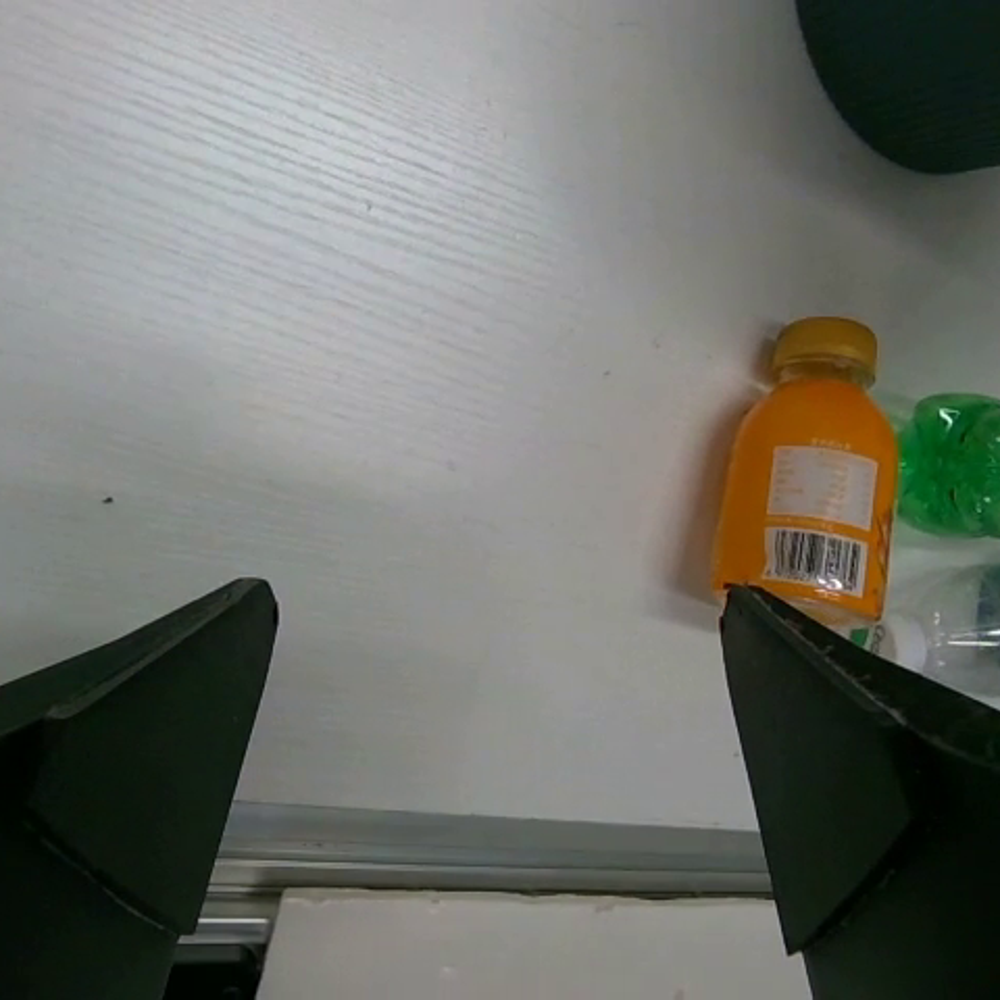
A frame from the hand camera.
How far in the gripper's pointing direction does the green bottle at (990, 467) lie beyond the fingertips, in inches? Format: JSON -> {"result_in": 5.4}
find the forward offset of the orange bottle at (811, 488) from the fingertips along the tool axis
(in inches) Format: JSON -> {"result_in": 4.3}
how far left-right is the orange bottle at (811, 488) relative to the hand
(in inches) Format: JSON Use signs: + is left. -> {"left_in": -4.2}
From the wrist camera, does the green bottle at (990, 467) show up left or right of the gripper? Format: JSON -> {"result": "right"}
